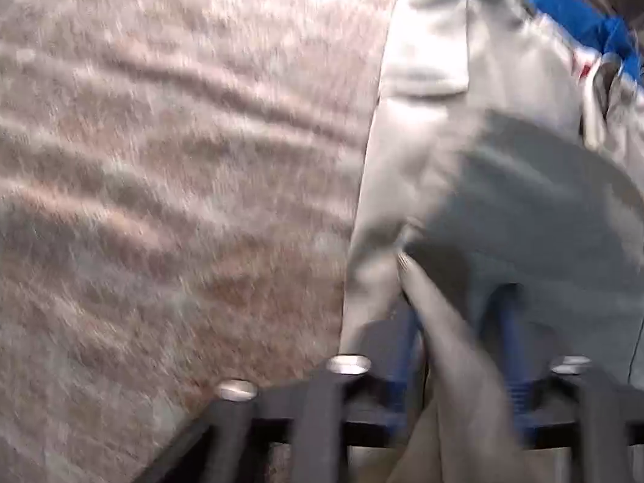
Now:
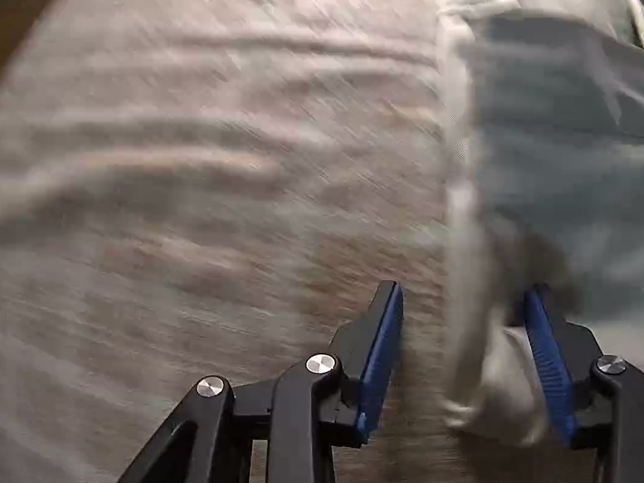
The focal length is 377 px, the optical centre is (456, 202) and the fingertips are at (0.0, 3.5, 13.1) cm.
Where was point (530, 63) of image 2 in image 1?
[465, 161]
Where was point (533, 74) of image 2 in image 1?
[466, 174]
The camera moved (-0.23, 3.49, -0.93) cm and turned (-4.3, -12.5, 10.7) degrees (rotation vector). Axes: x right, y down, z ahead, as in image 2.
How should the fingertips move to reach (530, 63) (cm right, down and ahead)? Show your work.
Same point in image 1: (465, 161)
Lens distortion: too large to triangulate
Depth ≈ 14.0 cm
Right of the camera ≈ 2.9 cm
Down from the camera ≈ -5.5 cm
From the fingertips = (right, down, depth) - fingertips = (2.9, -5.5, 14.0) - (0.0, 3.5, 13.1) = (2.9, -9.0, 0.9) cm
Between the fingers? no
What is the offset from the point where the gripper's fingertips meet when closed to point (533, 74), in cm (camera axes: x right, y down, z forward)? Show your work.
Same point in image 1: (466, 174)
Lens distortion: too large to triangulate
Depth ≈ 14.0 cm
Right of the camera ≈ 3.0 cm
Down from the camera ≈ -5.0 cm
From the fingertips = (right, down, depth) - fingertips = (3.0, -5.0, 14.0) - (0.0, 3.5, 13.1) = (3.0, -8.5, 0.9) cm
Between the fingers? no
